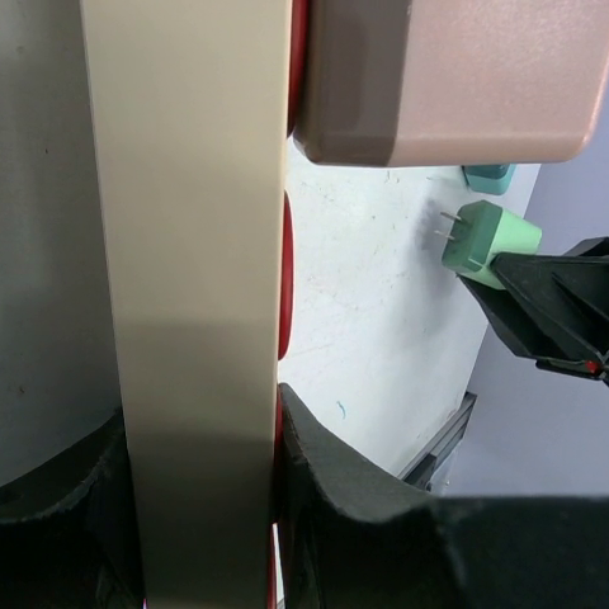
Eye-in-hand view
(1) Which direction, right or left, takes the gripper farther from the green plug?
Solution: Left
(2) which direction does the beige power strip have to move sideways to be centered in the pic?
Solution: Right
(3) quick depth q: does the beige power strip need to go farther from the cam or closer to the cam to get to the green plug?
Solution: Farther
